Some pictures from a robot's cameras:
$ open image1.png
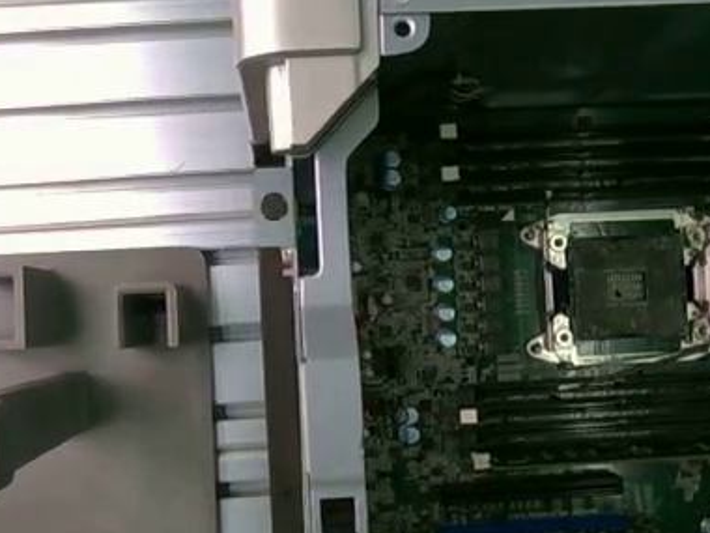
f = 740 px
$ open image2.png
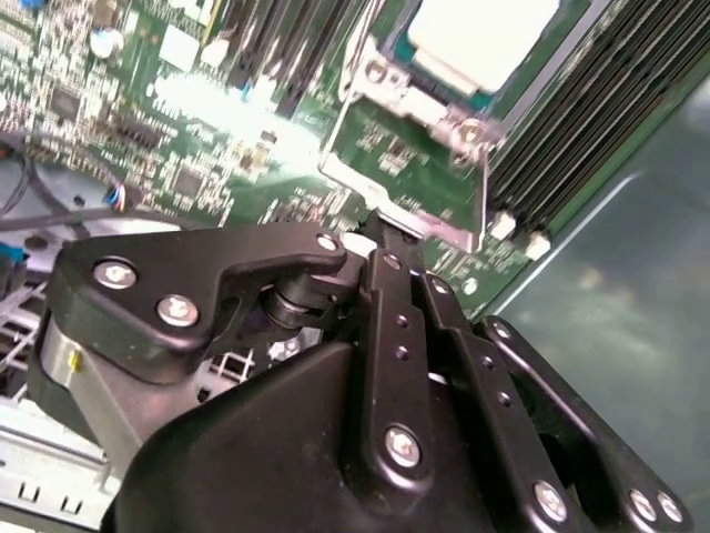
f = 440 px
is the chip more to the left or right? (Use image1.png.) right
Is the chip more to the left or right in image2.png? left
